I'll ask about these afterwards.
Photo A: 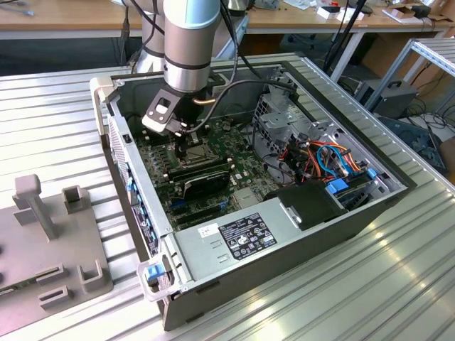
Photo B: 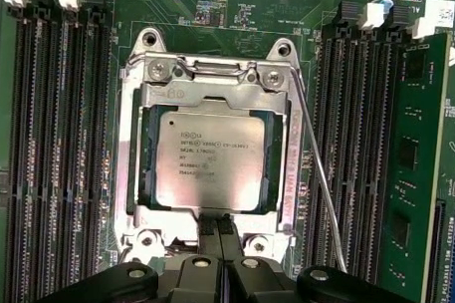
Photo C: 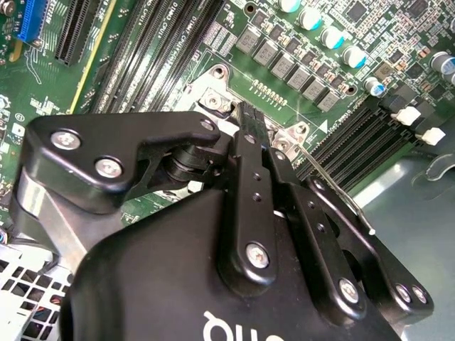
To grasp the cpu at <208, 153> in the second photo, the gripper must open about 4 cm.
